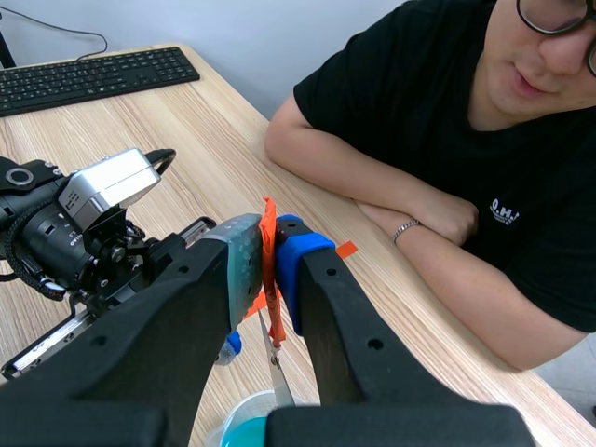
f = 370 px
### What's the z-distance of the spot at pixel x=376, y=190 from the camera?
Approximately 550 mm

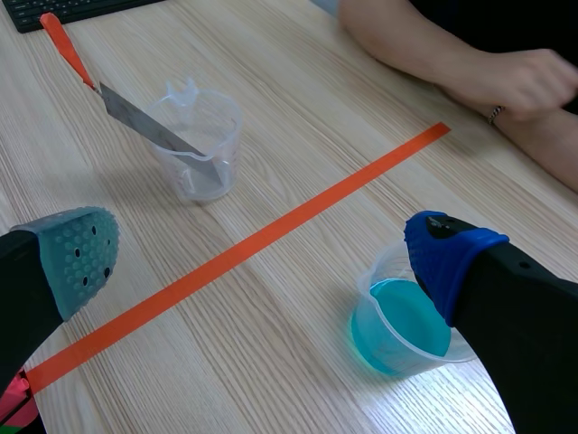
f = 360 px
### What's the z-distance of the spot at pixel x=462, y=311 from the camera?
Approximately 90 mm

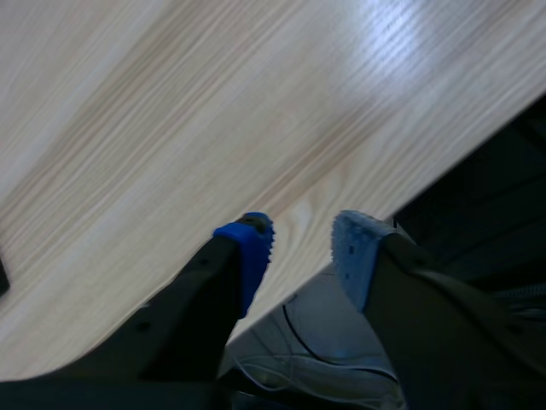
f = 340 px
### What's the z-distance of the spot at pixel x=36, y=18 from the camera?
Approximately 284 mm

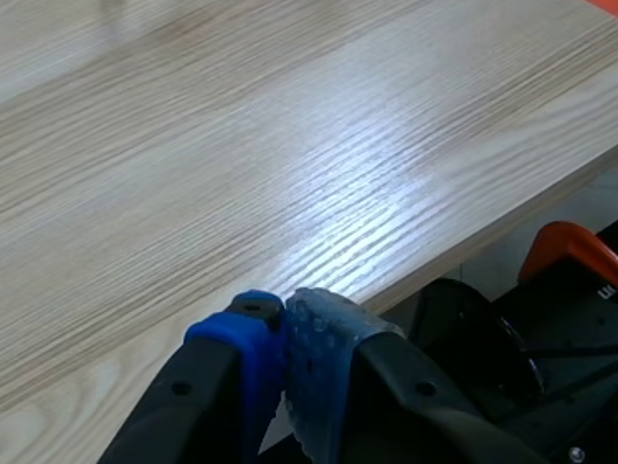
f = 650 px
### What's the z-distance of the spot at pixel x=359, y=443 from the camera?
Approximately 98 mm

